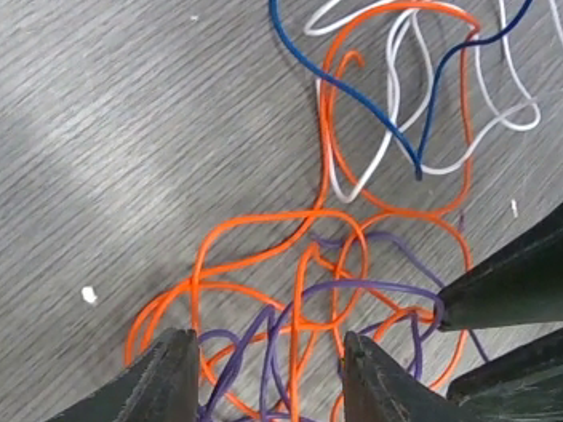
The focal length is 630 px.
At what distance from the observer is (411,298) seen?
239mm

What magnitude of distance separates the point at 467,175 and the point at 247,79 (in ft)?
0.350

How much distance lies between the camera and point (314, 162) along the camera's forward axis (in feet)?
0.680

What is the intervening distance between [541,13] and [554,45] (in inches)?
0.64

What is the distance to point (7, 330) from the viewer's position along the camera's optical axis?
0.510ft

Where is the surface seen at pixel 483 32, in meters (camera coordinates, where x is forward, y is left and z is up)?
(0.250, -0.079, 0.069)

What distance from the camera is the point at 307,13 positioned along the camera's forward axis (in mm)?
202

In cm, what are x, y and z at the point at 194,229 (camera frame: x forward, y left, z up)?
(18.4, 2.5, -0.6)

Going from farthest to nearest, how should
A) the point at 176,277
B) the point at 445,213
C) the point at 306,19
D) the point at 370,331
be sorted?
the point at 445,213 > the point at 370,331 > the point at 306,19 > the point at 176,277

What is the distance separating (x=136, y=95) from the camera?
0.563 feet

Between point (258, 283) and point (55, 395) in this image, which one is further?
point (258, 283)

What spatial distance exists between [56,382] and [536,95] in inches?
8.80

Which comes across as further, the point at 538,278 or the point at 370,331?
the point at 370,331

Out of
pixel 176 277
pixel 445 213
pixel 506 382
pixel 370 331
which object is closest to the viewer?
pixel 506 382

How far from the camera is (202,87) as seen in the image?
0.599 feet

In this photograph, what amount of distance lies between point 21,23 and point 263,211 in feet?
0.276

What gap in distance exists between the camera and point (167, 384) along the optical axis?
10.5 centimetres

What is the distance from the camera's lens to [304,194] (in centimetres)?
20.6

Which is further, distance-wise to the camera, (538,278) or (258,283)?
(258,283)

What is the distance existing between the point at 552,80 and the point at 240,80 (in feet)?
0.525

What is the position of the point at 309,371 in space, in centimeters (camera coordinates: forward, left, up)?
(21.3, -1.0, -5.5)

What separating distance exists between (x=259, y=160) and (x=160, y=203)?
0.115 ft

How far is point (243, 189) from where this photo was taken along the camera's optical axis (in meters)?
0.193
